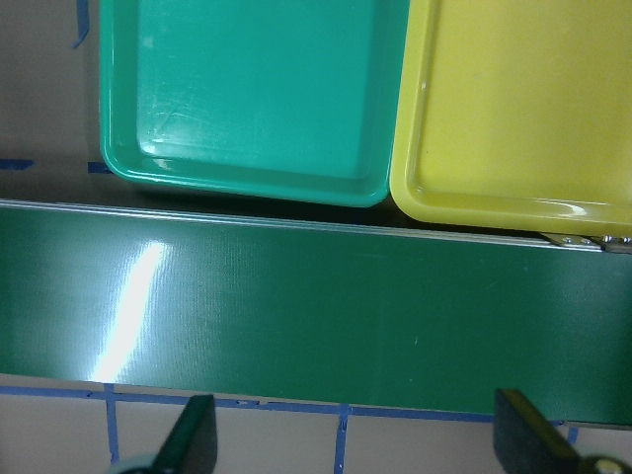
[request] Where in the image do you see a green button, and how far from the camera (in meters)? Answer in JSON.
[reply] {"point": null, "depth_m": null}
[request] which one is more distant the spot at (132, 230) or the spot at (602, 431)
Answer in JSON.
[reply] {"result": "spot at (602, 431)"}
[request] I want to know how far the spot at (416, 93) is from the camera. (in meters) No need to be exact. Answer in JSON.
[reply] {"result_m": 0.37}
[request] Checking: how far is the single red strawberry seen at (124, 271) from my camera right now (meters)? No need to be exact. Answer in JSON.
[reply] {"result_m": null}
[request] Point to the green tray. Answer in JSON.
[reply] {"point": [248, 89]}
